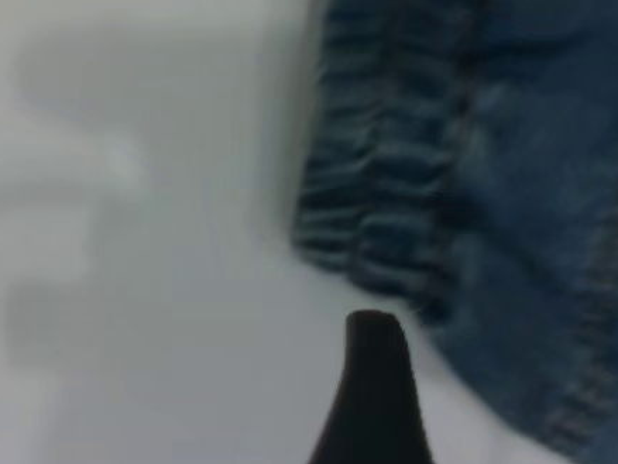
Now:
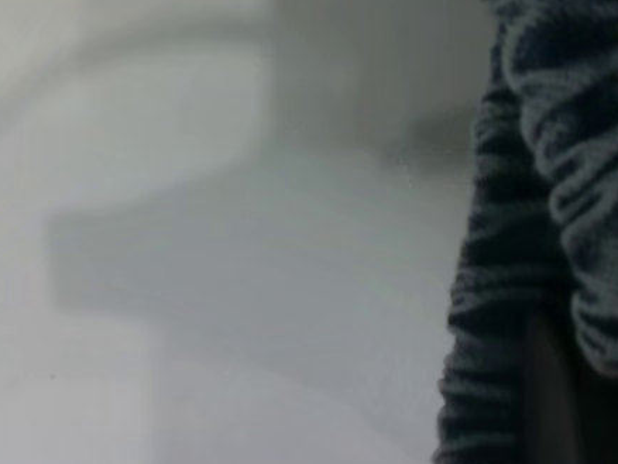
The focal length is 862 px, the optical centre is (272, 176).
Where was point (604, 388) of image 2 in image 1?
on the gripper
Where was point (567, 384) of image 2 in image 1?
on the gripper
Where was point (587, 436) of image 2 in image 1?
on the gripper
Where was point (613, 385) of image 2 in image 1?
on the gripper
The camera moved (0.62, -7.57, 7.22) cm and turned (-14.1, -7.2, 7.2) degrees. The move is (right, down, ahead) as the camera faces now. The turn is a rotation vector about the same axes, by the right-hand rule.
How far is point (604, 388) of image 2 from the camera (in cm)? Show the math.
Match in image 1: it moves with the camera, so can't triangulate
Estimated depth ≈ 10.4 cm
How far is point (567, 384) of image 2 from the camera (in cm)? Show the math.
Match in image 1: it moves with the camera, so can't triangulate
Estimated depth ≈ 10.5 cm
